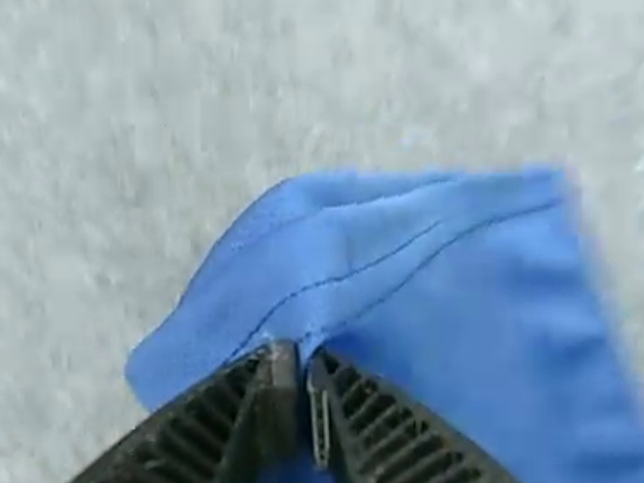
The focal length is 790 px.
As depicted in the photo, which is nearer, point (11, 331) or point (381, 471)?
point (381, 471)

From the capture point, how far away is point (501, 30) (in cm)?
36.8

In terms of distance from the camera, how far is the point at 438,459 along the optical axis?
0.102 m

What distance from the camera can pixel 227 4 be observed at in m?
0.355

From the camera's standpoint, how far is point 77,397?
31.9 centimetres

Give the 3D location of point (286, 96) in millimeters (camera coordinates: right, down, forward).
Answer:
(-16, -65, 351)

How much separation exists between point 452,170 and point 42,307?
0.606 feet

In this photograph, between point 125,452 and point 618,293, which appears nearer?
point 125,452

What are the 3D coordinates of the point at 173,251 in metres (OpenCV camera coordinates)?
(-0.062, 0.004, 0.334)

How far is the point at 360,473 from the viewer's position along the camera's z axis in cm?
10.2

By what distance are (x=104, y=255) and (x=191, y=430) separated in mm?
234

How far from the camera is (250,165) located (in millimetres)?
344

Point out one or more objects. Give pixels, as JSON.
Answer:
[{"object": "blue shirt", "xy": [409, 270]}]

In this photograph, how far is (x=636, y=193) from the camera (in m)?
0.361

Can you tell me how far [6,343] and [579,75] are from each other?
0.915 feet

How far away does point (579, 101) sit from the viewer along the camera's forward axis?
0.366 meters

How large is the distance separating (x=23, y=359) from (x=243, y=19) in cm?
17.3

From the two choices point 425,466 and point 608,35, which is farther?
point 608,35
